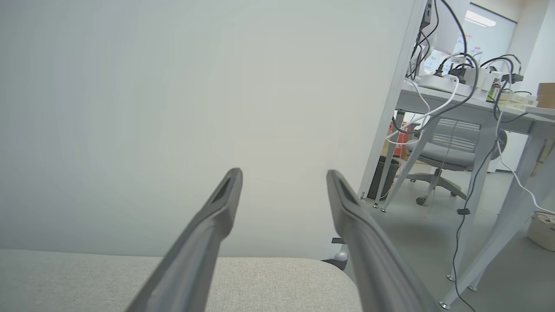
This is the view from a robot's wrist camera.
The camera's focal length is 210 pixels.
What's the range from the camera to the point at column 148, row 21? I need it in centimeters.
40.0 cm

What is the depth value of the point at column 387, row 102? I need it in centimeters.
49.8 cm

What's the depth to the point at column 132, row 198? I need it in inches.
20.6 in

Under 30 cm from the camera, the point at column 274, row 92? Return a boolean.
false

